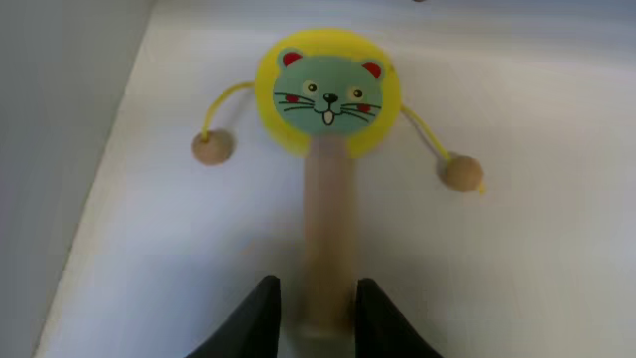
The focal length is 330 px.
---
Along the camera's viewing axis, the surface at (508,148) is 116 millimetres out.
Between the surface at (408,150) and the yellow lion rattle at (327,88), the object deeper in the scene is the surface at (408,150).
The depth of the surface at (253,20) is 132 millimetres.
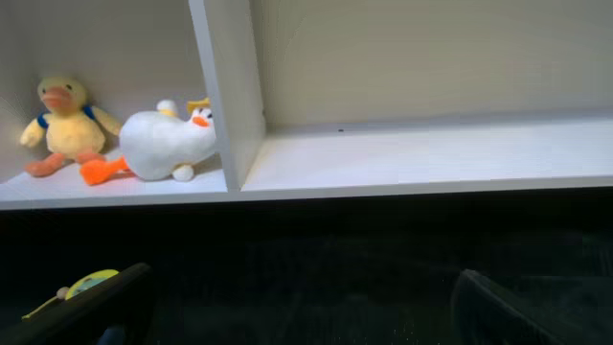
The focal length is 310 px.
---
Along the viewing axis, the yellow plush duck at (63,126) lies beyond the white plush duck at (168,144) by 76 millimetres.
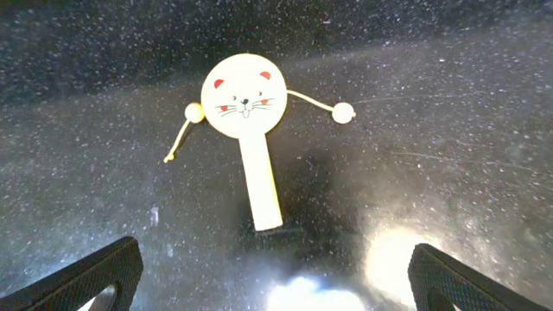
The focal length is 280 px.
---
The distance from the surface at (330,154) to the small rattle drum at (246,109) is 55 millimetres.
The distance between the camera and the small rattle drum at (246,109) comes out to 163 millimetres.
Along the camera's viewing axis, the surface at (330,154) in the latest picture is 167 millimetres out.
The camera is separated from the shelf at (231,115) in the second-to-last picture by 309 millimetres.
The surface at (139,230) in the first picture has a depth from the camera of 109 millimetres.
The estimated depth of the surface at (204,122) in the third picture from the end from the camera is 119 millimetres.
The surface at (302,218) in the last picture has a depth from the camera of 166 millimetres.
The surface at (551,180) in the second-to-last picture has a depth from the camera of 294 millimetres.
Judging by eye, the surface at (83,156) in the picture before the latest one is 399 millimetres from the camera.
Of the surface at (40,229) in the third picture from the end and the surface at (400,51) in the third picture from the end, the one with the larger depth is the surface at (400,51) in the third picture from the end.
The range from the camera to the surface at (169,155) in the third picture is 176 millimetres.
